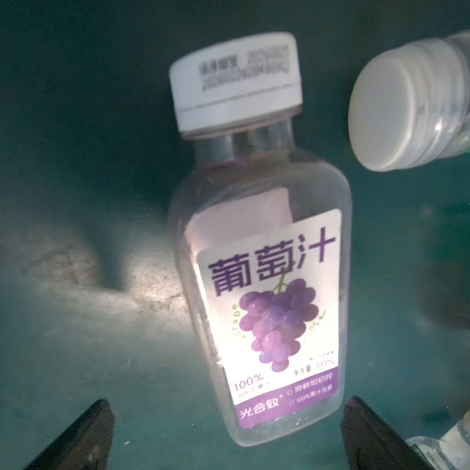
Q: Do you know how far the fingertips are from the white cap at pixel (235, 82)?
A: Estimated at 9 cm.
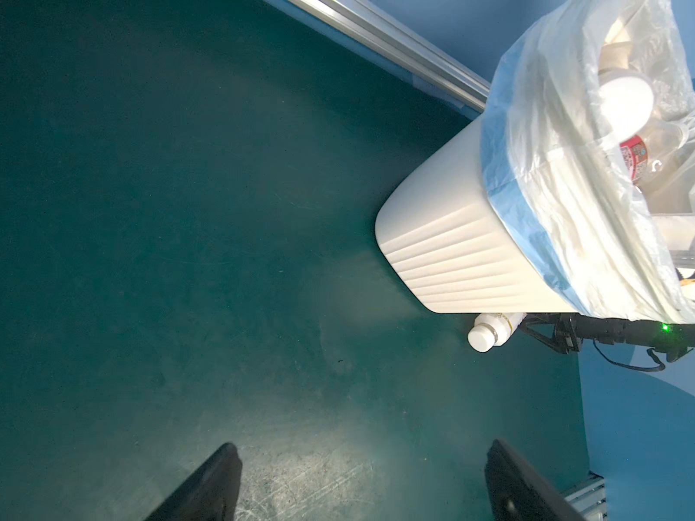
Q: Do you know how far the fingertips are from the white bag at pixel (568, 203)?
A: Estimated at 22 cm.
